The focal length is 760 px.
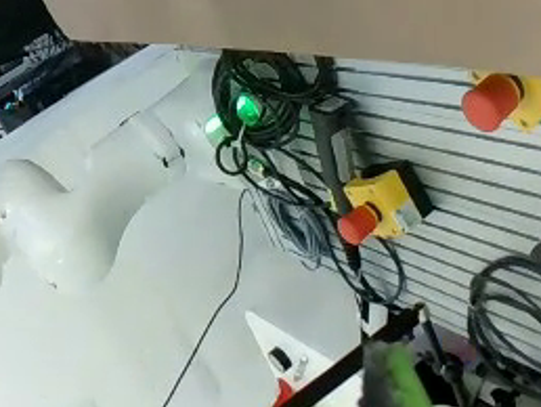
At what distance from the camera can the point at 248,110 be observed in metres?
1.010

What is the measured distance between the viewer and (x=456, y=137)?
78.4 centimetres

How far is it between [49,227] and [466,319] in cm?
56.7

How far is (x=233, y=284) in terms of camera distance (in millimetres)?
2281

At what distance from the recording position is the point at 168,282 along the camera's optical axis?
217.8 centimetres

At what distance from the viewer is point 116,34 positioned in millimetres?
963

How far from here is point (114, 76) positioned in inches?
83.05

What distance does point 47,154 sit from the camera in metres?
1.960

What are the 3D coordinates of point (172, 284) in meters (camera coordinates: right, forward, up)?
(-0.283, 2.186, -0.238)

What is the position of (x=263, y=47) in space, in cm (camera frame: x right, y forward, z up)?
(-0.5, 69.6, 14.6)

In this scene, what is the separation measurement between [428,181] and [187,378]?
1.589 m

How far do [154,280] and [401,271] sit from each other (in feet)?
4.046

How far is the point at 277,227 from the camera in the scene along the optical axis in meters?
1.274

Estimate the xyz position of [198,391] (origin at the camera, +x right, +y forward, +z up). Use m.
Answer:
(-0.219, 2.316, -0.592)

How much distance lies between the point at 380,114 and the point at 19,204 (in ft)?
1.560

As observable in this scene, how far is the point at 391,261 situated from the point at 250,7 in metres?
0.502

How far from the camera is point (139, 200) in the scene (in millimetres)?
1044

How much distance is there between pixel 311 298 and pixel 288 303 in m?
0.041
